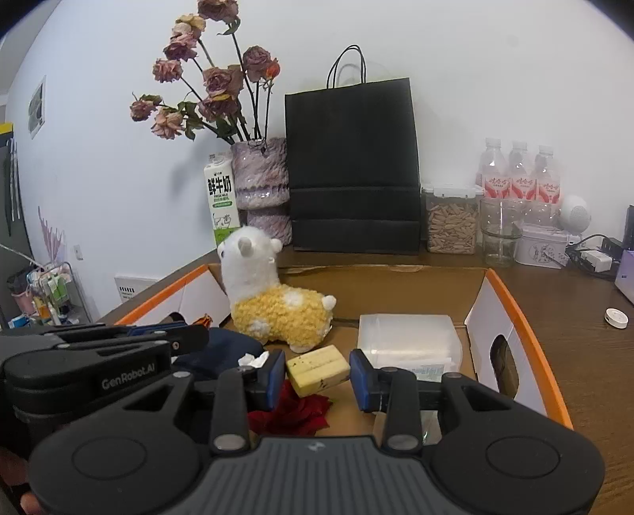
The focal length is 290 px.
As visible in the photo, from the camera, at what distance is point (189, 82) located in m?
0.635

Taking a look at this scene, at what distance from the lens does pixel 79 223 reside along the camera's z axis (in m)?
1.109

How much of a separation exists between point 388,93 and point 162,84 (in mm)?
718

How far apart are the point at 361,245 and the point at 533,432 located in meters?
0.522

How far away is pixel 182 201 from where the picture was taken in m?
0.820

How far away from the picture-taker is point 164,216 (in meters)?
0.871

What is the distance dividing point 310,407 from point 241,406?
13.6 centimetres

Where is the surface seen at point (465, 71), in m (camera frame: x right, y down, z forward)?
(0.305, -0.444, 0.431)

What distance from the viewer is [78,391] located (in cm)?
7.6

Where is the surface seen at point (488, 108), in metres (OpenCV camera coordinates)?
(0.352, -0.365, 0.450)

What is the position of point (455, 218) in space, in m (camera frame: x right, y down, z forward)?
(0.248, -0.122, 0.482)

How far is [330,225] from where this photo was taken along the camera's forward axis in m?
0.567

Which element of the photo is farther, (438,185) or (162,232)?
(162,232)

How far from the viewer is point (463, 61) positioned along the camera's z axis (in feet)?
1.379

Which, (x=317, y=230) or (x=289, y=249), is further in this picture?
(x=289, y=249)

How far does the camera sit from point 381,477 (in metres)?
0.046

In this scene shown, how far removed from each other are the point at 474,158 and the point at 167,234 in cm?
92.7

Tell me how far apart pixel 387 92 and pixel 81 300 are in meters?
1.879

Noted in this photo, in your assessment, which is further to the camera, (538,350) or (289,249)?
(289,249)

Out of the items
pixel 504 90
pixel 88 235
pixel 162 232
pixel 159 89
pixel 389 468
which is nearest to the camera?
pixel 389 468

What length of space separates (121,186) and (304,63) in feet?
2.653

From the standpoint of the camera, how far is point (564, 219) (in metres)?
0.439

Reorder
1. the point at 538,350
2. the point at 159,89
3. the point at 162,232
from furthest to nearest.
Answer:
1. the point at 162,232
2. the point at 159,89
3. the point at 538,350
